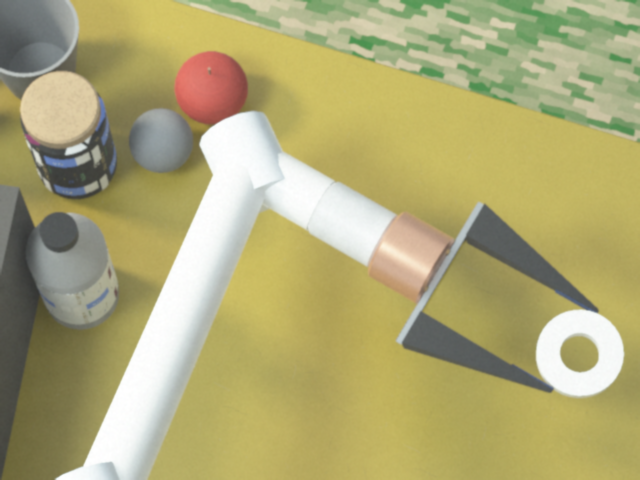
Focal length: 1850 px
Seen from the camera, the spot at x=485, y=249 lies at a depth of 1.48 meters.
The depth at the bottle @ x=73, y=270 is 1.49 meters.
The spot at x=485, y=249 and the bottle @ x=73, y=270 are 0.33 meters apart.
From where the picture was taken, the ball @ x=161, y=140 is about 1.60 meters away.
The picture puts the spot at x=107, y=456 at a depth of 1.30 meters.
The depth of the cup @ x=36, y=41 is 1.69 meters.
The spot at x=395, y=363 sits 1.59 meters from the camera.
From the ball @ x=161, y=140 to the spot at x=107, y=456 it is 0.39 meters.
